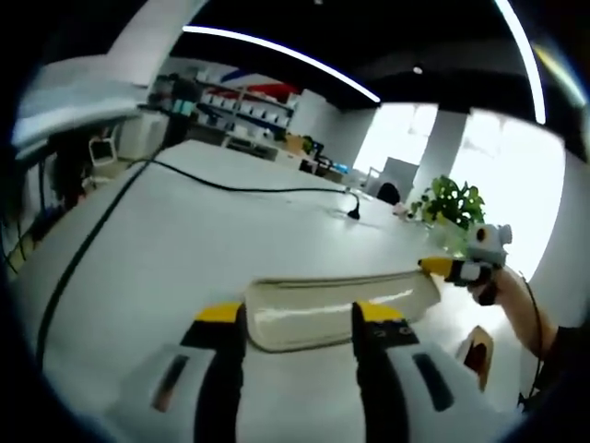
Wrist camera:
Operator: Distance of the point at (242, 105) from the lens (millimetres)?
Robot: 4062 mm, roughly.
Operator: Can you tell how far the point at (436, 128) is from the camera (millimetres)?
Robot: Depth: 2291 mm.
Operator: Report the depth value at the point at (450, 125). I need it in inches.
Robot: It's about 81 in away.
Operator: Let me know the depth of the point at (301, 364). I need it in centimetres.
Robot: Around 10 cm.
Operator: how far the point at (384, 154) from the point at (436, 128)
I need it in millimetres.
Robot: It's about 1264 mm.
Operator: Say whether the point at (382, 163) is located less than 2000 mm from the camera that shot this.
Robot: no
